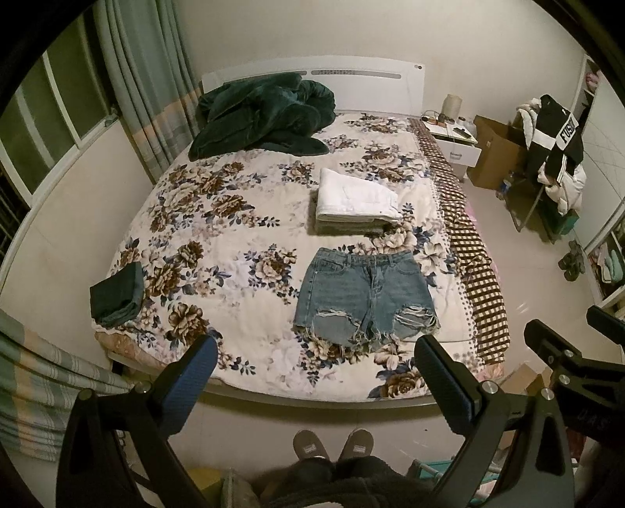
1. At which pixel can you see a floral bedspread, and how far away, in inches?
(x=242, y=235), 36 in
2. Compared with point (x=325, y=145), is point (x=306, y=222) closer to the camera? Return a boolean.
True
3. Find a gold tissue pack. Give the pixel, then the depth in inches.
This image doesn't seem to have a gold tissue pack in it.
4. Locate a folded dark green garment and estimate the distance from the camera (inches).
(x=117, y=295), 28 in
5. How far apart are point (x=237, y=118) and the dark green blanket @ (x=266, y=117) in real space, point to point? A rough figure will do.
8 in
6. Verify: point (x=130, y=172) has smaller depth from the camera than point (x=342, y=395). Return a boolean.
False
